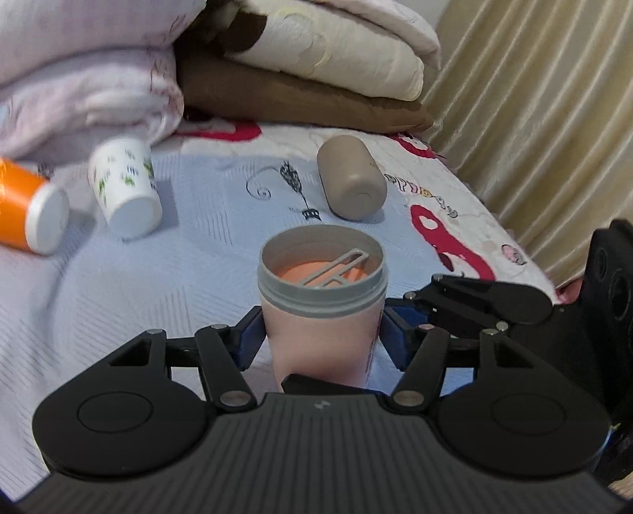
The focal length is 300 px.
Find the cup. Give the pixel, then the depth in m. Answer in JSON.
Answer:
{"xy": [323, 316], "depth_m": 0.113}

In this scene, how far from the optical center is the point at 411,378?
0.222 feet

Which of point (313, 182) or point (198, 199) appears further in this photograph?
point (313, 182)

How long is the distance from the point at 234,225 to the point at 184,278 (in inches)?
3.34

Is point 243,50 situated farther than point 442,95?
No

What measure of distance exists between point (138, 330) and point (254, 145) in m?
0.360

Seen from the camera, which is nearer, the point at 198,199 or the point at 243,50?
the point at 198,199

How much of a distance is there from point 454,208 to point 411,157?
17.2 cm

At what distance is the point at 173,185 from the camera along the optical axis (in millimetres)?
303

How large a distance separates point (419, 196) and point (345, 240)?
0.481 metres

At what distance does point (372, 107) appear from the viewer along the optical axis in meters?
0.634

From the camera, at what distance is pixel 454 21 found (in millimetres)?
903

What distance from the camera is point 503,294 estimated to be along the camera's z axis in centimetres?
15.8

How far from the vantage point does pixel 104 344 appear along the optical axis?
0.162 meters

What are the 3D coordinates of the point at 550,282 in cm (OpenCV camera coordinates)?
(56.1, 9.0, 55.3)

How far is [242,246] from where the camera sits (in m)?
0.280

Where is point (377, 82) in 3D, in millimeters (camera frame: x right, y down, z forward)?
(127, -359, 571)

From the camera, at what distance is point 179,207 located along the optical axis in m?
0.284
